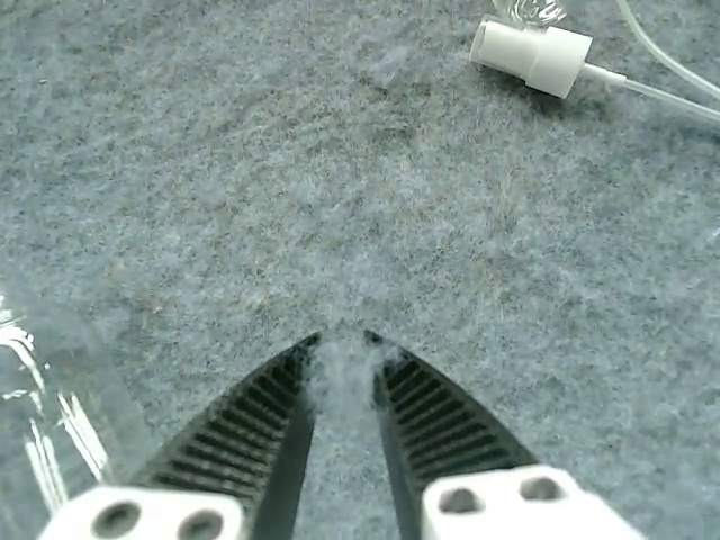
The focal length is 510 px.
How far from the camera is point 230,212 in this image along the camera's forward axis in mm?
185

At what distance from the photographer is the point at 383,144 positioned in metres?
0.19

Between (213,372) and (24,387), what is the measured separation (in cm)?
6.1

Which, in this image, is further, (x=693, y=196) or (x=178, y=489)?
(x=693, y=196)

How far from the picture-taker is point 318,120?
0.648 feet

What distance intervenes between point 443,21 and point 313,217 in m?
0.10

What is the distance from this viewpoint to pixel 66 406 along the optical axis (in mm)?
163

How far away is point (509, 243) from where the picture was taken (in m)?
0.18

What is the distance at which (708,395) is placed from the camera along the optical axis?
0.544 feet

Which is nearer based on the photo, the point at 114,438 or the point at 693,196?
the point at 114,438

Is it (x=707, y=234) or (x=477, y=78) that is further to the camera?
(x=477, y=78)

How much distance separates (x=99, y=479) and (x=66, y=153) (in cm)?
11.8

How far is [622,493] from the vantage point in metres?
0.16

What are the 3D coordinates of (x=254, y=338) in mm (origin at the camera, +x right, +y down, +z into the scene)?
(-35, 23, 170)

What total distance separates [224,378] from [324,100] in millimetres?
112

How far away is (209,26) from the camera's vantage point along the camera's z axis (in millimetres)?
212

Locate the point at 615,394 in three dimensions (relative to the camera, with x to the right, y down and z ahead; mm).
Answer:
(83, 41, 165)
